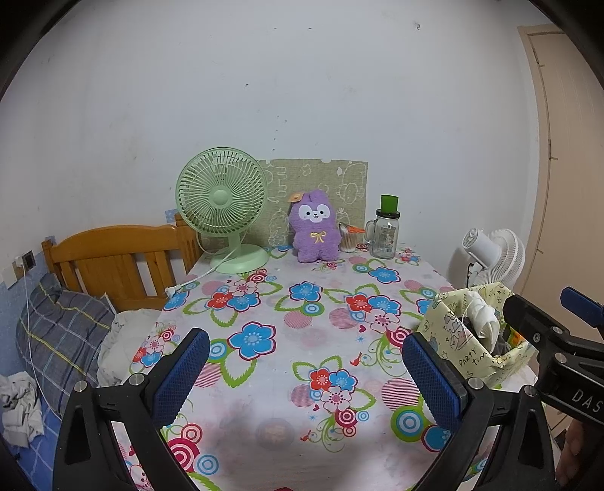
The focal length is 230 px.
Prompt: Which is closer: point 432,275, point 315,180?
Response: point 432,275

Prompt: Given 30 centimetres, is point 274,288 nearer the camera than that? Write 1 for yes and 0 for no.
Response: 0

Prompt: Estimate how far from the lens point 359,118 is. No need to be exact. Spell it out.
Response: sixty-two centimetres

Prompt: is point 340,429 closer than 15 centimetres to the camera
Write 1 for yes and 0 for no.
Response: 0

Prompt: what depth is point 299,74 at
No need to be exact. Spell it out.
Response: fifty-four centimetres

Prompt: Say the depth of point 287,80. No need to be exact. Spell it out.
Response: fifty-five centimetres

